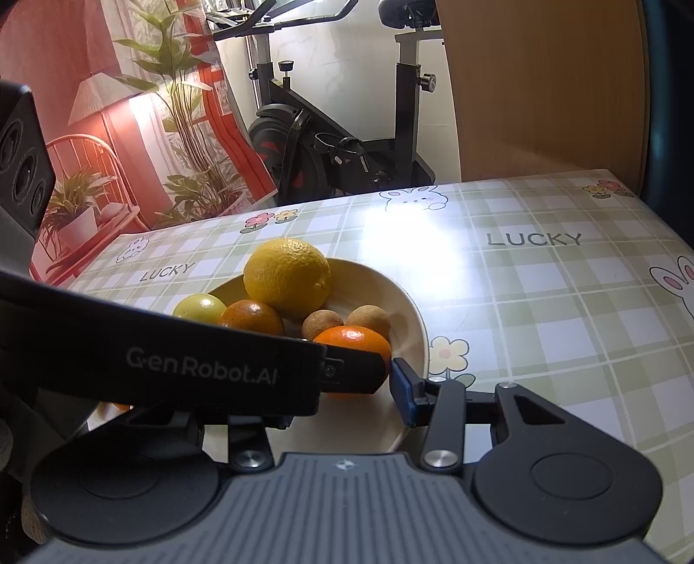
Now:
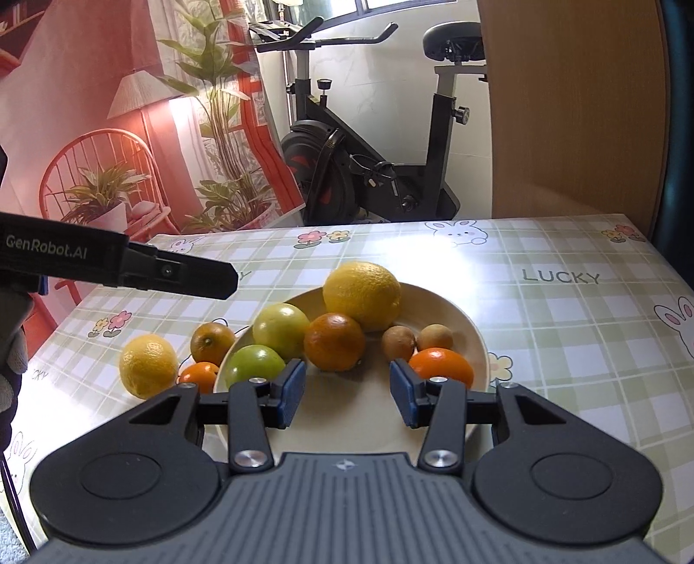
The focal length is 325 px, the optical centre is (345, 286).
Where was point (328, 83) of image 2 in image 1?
[289, 64]
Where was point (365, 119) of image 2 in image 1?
[333, 99]
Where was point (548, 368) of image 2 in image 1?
[516, 353]
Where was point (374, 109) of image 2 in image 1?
[342, 87]
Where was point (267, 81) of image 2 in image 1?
[231, 70]
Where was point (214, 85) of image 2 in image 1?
[173, 79]
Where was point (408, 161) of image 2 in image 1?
[379, 136]
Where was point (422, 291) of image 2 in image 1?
[357, 267]
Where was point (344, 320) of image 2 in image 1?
[256, 307]
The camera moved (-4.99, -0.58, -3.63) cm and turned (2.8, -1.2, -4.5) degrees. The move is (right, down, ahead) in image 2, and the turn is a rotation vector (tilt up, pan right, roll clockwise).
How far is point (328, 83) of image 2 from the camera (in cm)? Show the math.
In image 1: (289, 64)
Lens distortion: too large to triangulate
Depth by eye ≈ 96.2 cm
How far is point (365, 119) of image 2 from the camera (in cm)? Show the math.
In image 1: (333, 99)
Lens distortion: too large to triangulate
Depth by eye ≈ 126.2 cm
